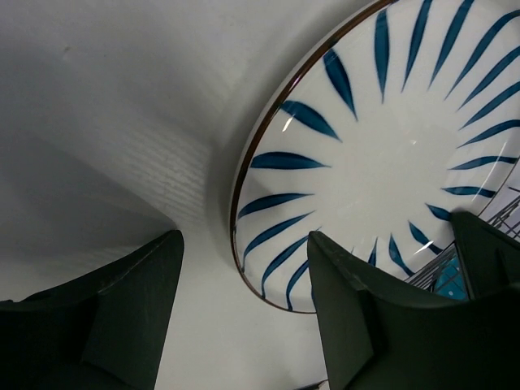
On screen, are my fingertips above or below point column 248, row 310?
above
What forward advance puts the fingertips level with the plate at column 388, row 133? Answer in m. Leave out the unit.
0.052
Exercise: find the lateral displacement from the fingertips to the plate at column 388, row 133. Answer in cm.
7.5 to the right
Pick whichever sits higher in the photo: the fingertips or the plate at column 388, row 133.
the plate at column 388, row 133
